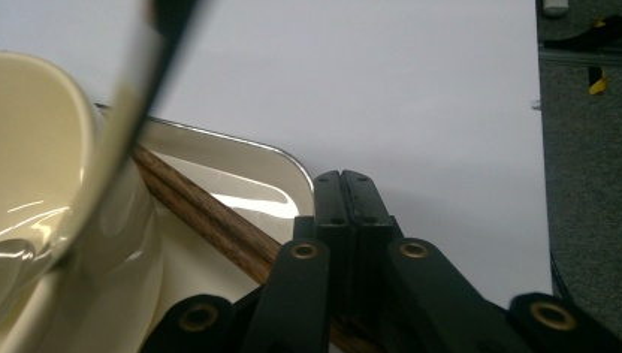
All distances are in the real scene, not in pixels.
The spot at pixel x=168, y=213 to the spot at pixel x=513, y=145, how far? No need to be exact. The spot at pixel x=168, y=213 and the spot at pixel x=513, y=145 are 142 mm apart.
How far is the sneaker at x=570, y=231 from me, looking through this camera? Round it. I can't answer that: there isn't a sneaker in the photo.
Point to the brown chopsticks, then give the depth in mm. x=213, y=223, 101 mm
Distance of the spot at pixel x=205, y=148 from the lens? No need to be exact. The depth of the spot at pixel x=205, y=148 is 142 mm.
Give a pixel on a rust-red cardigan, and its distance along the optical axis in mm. I can't find the rust-red cardigan in this picture.
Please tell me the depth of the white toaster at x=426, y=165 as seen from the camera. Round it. This photo doesn't show any white toaster.
